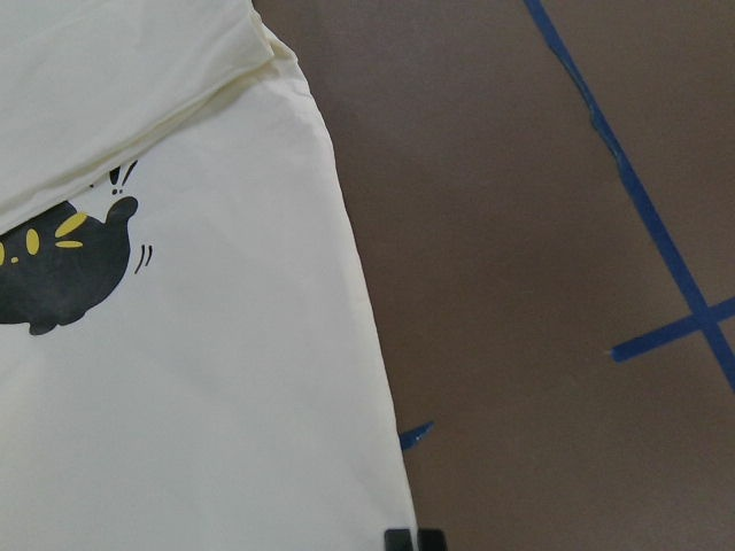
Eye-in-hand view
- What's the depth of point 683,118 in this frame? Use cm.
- 37.3 centimetres
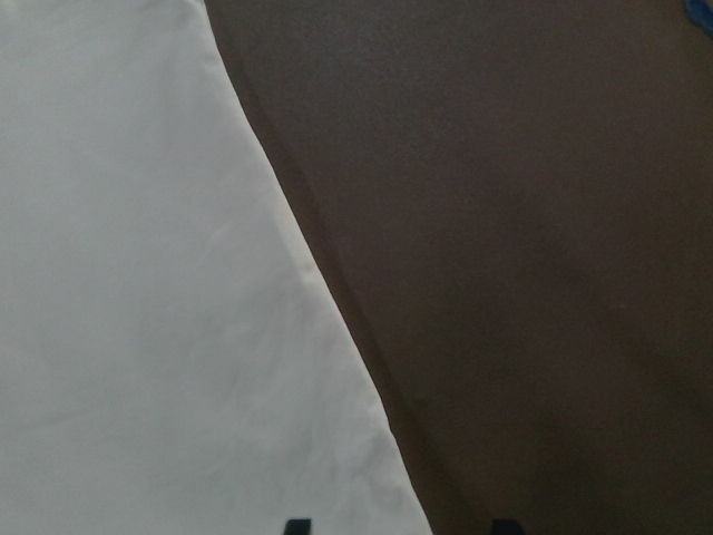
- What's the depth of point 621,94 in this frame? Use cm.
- 19.6 centimetres
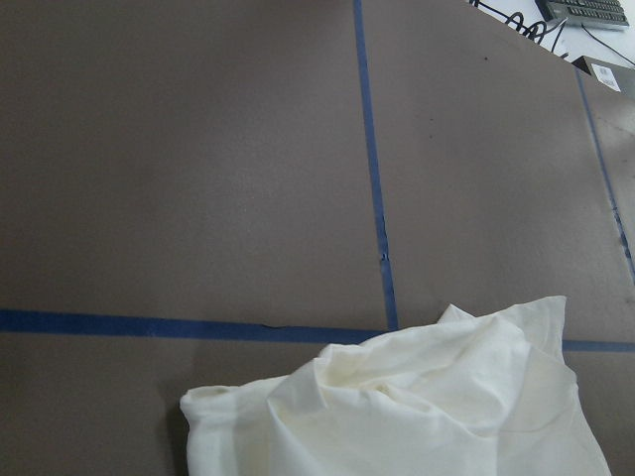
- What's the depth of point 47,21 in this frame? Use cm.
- 27.5 centimetres
